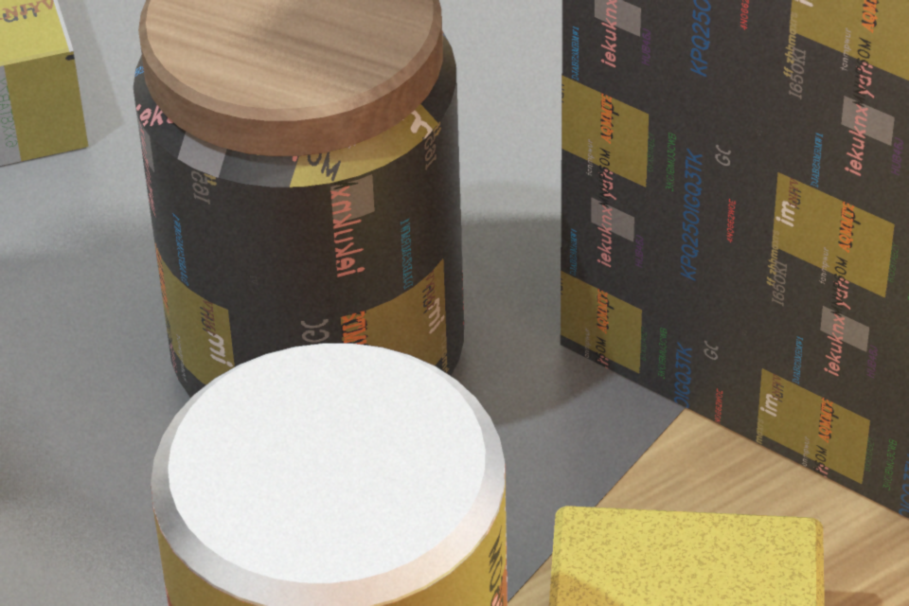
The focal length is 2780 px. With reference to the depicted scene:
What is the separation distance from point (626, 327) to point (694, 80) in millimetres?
95

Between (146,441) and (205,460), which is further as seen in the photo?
(146,441)

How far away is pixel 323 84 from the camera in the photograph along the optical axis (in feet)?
2.134

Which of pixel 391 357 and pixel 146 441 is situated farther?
pixel 146 441

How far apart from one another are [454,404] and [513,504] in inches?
5.07

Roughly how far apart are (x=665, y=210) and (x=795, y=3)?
0.087m

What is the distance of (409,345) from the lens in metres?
0.708

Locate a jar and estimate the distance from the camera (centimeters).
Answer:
(301,178), 65.6 centimeters

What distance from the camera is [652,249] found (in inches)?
27.62

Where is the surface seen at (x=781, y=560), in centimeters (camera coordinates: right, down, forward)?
(7.7, 6.1, 65.7)

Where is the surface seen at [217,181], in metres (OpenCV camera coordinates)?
(-0.056, -0.029, 0.659)

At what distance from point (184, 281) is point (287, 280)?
3.3 centimetres

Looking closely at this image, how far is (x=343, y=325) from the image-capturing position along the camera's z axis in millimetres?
691

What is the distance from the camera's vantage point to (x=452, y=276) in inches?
28.09

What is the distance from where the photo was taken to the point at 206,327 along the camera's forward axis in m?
0.702

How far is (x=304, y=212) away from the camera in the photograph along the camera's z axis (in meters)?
0.662

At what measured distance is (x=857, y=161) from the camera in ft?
2.090
